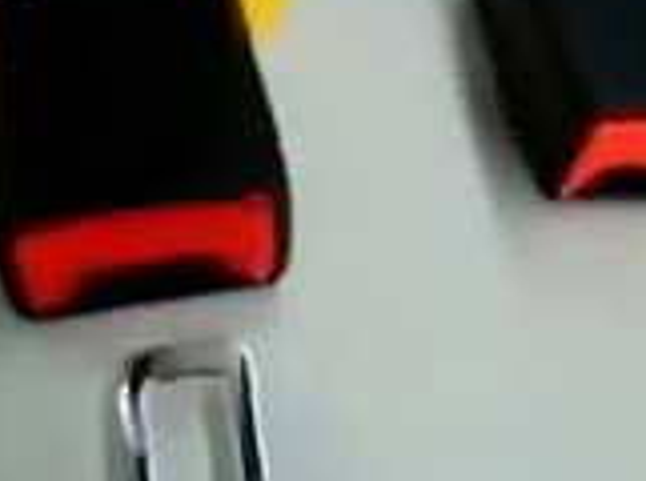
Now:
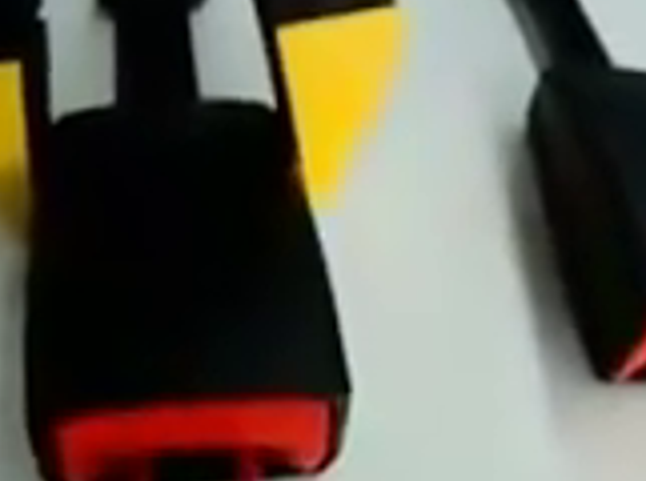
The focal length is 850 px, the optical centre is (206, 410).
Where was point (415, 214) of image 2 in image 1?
[358, 55]
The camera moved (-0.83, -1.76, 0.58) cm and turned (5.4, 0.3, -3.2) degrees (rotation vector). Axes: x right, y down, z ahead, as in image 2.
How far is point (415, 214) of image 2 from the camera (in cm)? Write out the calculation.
Same point in image 1: (358, 55)
Lens distortion: too large to triangulate
Estimated depth ≈ 17.3 cm
